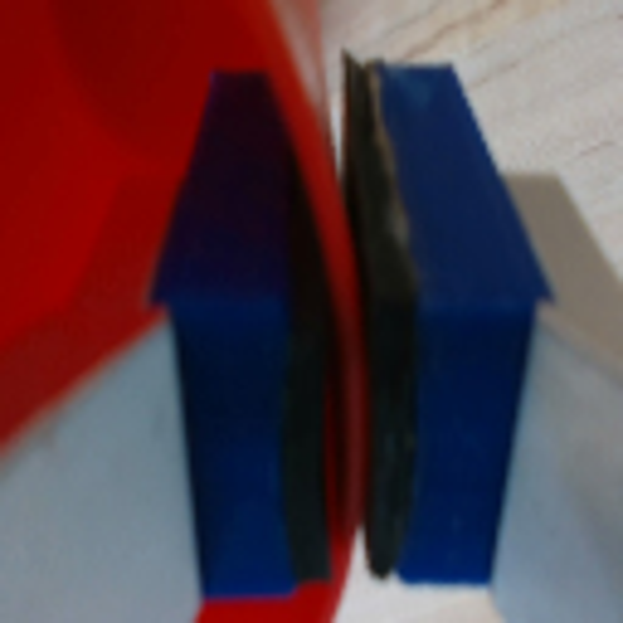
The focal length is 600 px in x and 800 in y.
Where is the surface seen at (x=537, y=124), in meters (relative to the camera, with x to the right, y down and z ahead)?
(0.088, -0.055, 0.237)

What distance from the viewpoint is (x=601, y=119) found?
0.778 ft

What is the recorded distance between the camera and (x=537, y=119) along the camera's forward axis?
0.24 meters

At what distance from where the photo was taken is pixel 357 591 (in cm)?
19.6

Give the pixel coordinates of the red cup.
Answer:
[99,221]

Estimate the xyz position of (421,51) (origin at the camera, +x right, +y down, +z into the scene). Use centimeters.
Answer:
(4.1, -7.3, 22.9)

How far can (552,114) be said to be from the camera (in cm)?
23.6

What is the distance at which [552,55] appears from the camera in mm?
228

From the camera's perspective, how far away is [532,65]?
0.751 ft

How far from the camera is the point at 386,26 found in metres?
0.22

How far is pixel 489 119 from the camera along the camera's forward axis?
237 millimetres

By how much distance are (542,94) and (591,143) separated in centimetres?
2.6
